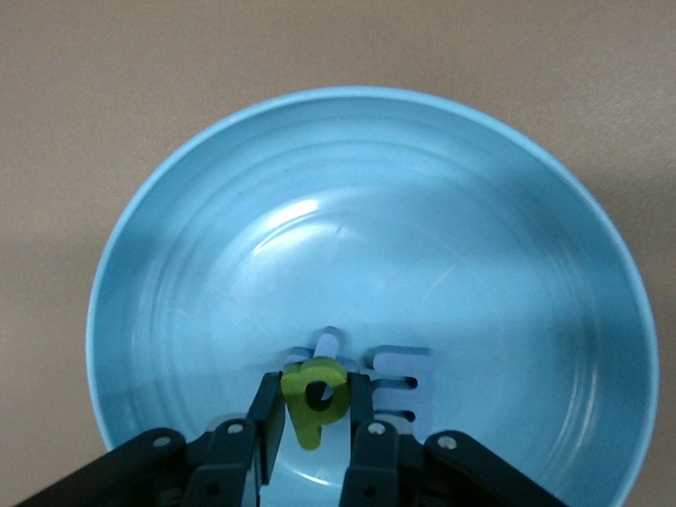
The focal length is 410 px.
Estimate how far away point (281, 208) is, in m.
0.16
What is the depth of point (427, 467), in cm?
10.8
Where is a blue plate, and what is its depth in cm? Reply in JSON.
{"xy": [393, 217], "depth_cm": 15.6}
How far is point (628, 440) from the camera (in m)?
0.13
